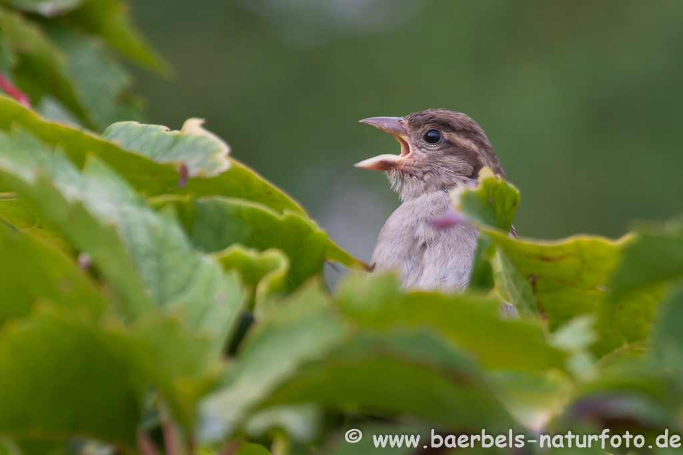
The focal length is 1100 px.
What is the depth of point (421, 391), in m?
0.138
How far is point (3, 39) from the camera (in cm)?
21.6
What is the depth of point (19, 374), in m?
0.140
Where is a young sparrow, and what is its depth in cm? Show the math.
Pixel: (427, 196)
Edge pixels: (422, 288), (437, 109)
Apparent span = √((437 − 422)² + (288 − 109)²) = 180 px
Actual span ≈ 5.2 cm
Depth = focal length × actual span ÷ apparent span = 1100 × 5.2 ÷ 180 = 31.8 cm
